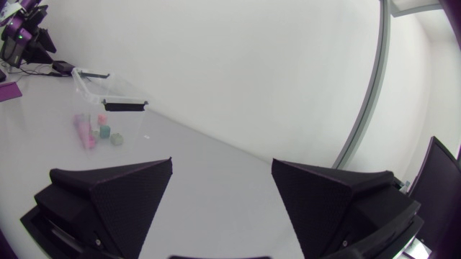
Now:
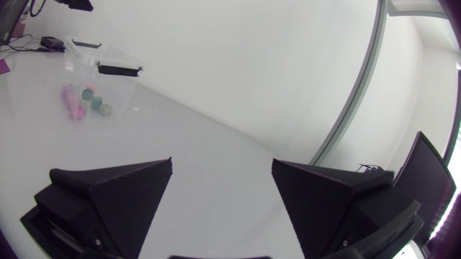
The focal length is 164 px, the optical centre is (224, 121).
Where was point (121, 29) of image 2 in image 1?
[129, 56]
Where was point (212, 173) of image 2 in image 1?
[221, 199]
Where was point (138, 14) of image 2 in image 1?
[145, 40]
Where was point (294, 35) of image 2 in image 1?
[300, 50]
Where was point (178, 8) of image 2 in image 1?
[183, 33]
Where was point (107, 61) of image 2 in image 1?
[113, 98]
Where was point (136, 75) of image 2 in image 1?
[142, 109]
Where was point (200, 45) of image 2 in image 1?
[208, 69]
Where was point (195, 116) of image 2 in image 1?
[207, 139]
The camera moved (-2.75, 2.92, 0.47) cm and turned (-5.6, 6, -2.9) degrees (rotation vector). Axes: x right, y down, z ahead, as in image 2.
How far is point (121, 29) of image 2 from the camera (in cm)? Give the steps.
In image 1: (129, 56)
Lens distortion: too large to triangulate
Depth by eye ≈ 65.0 cm
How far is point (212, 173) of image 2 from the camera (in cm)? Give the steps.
In image 1: (221, 199)
Lens distortion: too large to triangulate
Depth by eye ≈ 41.2 cm
